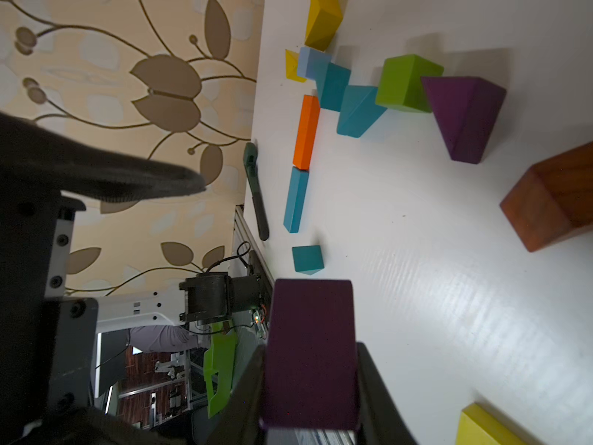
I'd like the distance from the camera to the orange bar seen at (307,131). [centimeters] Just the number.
31.0

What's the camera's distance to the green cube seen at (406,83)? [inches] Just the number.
6.2

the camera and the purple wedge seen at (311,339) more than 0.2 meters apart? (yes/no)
no

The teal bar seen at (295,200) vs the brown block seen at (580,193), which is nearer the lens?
brown block

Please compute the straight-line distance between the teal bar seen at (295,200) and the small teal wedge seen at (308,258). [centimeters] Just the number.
7.9

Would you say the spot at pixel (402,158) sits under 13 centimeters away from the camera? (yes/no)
no

